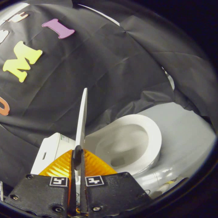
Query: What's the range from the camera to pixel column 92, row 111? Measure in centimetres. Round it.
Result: That's 109 cm.
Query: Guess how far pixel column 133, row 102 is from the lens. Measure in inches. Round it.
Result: That's 45 in.
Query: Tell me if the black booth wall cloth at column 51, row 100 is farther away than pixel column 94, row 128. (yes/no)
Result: no
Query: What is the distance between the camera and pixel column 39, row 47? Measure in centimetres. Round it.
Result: Depth: 52 cm.
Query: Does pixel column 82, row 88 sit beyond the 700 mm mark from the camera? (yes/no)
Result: yes
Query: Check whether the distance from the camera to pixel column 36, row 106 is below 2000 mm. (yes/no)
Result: yes
